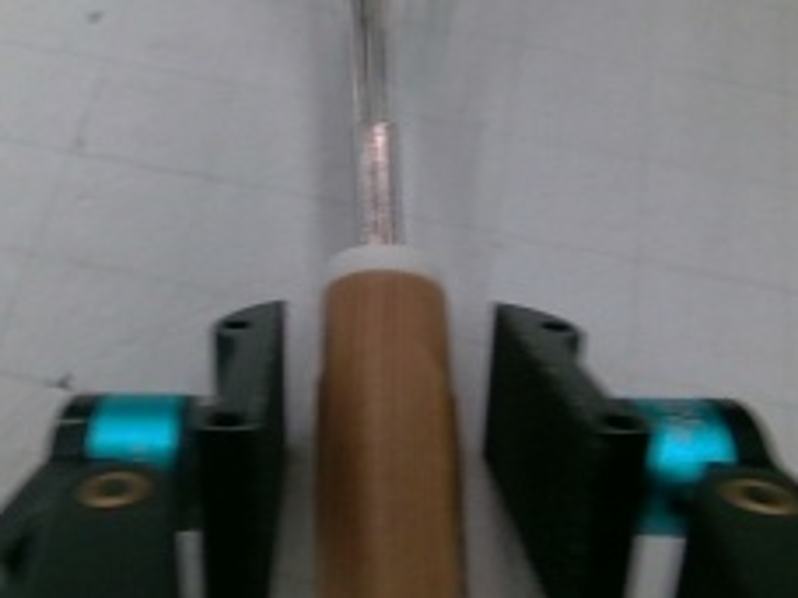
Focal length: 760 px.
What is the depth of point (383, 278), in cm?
8.7
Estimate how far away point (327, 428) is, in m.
0.082
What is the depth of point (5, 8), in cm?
13.9
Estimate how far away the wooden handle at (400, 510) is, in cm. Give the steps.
True size ≈ 1.4 cm
Edge pixels: (320, 510), (460, 510)
Size in the image = 460 - 320 = 140 px
Depth = focal length × true size / size in the image = 760 × 1.4 / 140 = 7.6 cm
